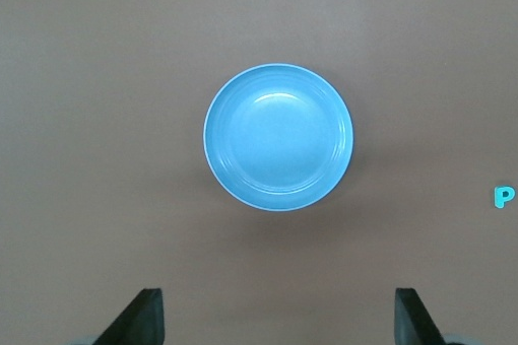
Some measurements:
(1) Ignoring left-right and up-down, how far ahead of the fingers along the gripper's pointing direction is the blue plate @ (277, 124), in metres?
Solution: About 0.377 metres
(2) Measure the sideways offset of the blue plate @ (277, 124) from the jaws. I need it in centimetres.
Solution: Left by 2.7 centimetres
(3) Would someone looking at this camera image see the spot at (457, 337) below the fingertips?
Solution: Yes
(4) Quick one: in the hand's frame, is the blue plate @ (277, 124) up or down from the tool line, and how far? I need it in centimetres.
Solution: Up by 6.2 centimetres
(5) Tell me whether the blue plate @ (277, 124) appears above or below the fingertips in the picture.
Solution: Above
